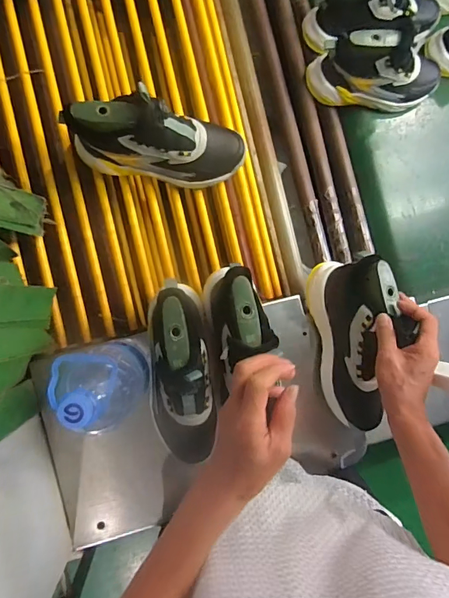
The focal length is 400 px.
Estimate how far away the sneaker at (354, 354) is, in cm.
59.6
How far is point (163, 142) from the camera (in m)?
0.558
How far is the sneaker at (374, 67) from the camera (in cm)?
73.3
